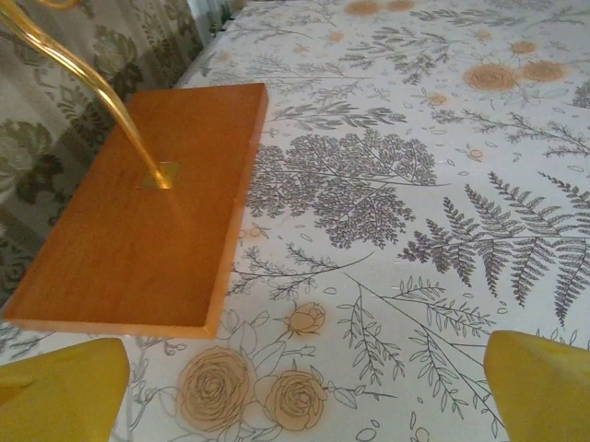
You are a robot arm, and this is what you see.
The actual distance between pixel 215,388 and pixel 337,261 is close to 94 millimetres.
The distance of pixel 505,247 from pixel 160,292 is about 193 millimetres.
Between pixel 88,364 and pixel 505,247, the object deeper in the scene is pixel 505,247.
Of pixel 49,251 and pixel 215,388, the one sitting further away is pixel 49,251.
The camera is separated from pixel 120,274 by 207 millimetres.
